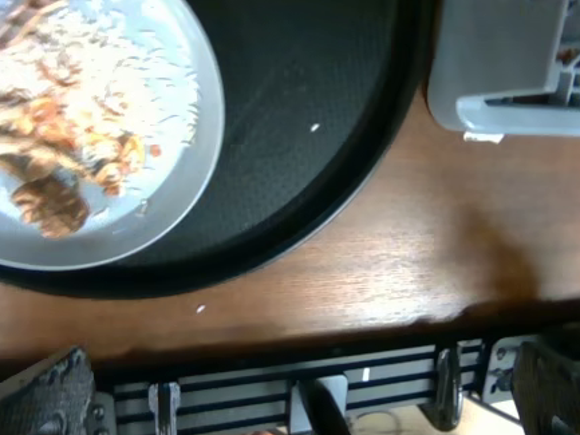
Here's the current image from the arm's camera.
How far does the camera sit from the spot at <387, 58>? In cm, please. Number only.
29.0
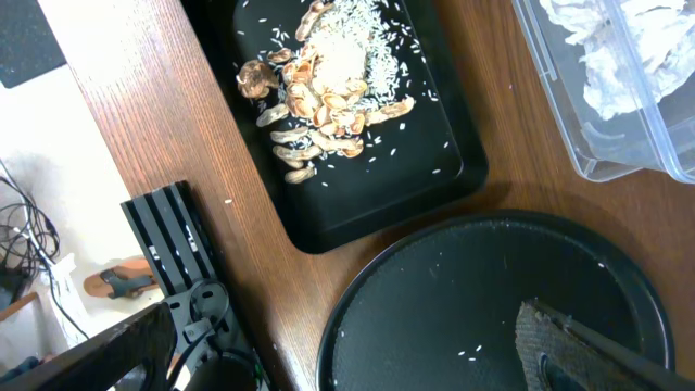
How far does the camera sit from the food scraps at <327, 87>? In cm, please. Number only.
32.7
